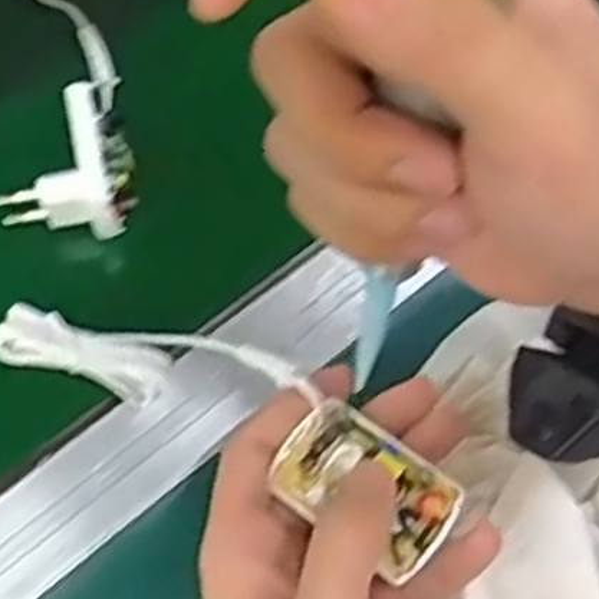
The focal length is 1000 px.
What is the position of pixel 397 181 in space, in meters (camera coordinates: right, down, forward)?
(0.021, -0.025, 0.212)

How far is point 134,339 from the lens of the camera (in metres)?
0.390

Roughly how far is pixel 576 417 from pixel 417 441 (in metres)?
0.074

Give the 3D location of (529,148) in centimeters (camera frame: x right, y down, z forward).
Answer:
(4.4, -2.9, 19.1)

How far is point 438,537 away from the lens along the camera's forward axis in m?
0.328

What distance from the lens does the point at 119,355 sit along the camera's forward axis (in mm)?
388

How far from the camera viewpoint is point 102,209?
404mm

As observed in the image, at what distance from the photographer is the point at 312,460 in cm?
33.6

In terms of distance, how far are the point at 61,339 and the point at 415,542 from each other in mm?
158

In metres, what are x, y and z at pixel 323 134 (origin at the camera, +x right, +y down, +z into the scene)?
(0.005, -0.035, 0.212)

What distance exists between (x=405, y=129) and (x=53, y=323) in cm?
22.6

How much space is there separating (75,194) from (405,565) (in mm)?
194

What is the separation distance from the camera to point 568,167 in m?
0.195

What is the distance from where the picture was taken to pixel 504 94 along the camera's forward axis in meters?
0.186

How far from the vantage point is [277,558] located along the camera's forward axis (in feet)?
1.050

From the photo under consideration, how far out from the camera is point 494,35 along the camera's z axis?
7.28 inches
